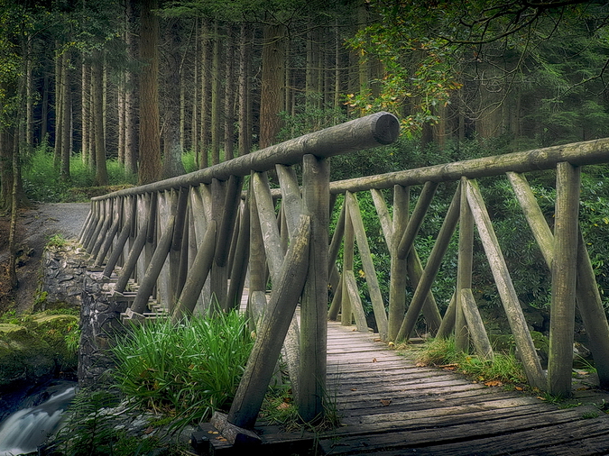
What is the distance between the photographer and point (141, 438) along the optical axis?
3195 mm

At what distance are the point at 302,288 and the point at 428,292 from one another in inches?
95.6

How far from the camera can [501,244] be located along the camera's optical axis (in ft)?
32.8

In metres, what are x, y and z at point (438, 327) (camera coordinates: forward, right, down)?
(5.62, 1.38, 1.03)

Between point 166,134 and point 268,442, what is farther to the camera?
point 166,134

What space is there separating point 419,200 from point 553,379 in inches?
83.7

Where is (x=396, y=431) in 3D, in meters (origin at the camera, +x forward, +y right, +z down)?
(3.08, 0.52, 1.14)

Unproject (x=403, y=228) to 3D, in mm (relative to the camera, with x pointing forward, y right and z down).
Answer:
(5690, 1034, 5)

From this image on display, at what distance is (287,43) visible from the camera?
17645 millimetres

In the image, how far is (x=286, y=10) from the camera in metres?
11.4

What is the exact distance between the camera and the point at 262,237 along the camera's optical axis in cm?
404

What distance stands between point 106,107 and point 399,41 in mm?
29295

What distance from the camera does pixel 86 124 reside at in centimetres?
3092

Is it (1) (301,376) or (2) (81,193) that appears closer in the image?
(1) (301,376)

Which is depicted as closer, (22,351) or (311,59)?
(22,351)

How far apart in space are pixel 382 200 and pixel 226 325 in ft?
9.00

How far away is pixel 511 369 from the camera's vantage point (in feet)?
13.6

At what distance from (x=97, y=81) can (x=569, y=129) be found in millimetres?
18403

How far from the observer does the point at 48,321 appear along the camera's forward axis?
415 inches

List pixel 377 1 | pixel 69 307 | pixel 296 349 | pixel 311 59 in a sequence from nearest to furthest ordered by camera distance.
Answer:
pixel 296 349
pixel 377 1
pixel 69 307
pixel 311 59

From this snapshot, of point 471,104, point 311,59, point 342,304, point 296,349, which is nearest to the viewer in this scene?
point 296,349

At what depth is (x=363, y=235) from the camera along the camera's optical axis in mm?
6231

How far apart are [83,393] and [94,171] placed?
64.6ft
